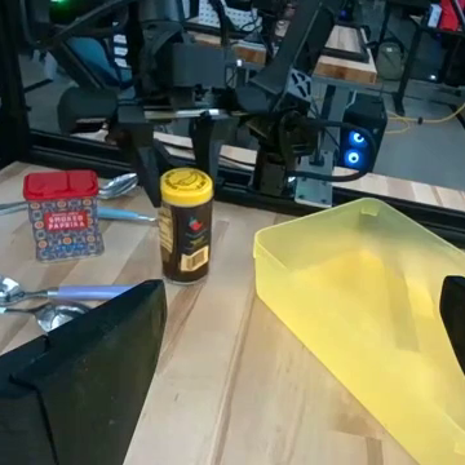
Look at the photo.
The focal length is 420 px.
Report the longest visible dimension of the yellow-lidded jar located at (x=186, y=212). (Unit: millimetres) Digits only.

113

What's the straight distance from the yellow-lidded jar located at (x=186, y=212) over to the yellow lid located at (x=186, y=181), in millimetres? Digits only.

28

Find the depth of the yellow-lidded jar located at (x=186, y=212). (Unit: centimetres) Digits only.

37.7

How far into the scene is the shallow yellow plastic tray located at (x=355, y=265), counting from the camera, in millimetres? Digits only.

499

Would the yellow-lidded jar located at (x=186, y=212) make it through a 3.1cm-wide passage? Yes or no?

no

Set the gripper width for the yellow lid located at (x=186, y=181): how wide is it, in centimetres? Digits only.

4.4

